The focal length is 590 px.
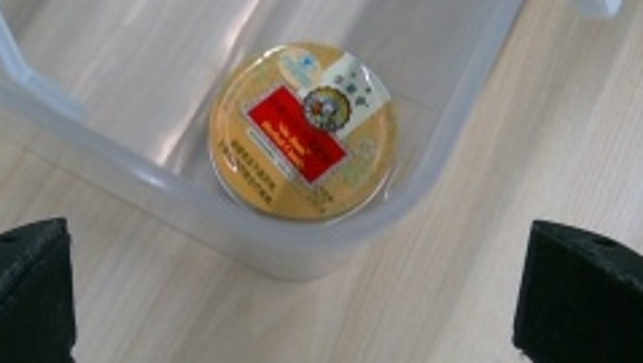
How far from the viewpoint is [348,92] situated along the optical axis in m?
0.224

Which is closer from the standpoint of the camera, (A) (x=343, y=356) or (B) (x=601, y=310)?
(B) (x=601, y=310)

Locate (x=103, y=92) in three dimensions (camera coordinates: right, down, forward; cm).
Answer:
(-9.4, -3.9, 24.5)

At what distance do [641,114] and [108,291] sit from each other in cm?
22.9

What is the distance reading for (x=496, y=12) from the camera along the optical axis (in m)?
0.271

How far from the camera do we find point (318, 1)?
0.267 meters

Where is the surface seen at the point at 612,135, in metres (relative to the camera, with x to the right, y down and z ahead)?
(0.117, -0.018, 0.257)

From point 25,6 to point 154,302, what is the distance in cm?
15.0

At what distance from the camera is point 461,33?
266 millimetres

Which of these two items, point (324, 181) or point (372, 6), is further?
point (372, 6)

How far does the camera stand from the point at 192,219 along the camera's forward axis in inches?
9.07

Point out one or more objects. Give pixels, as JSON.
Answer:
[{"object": "clear plastic box", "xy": [119, 168]}]

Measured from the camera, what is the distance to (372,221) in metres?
0.234

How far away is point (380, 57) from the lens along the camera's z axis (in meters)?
0.260

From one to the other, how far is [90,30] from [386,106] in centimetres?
13.6

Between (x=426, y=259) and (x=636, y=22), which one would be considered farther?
(x=636, y=22)

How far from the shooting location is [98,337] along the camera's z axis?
0.700 ft

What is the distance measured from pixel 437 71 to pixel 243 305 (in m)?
0.128
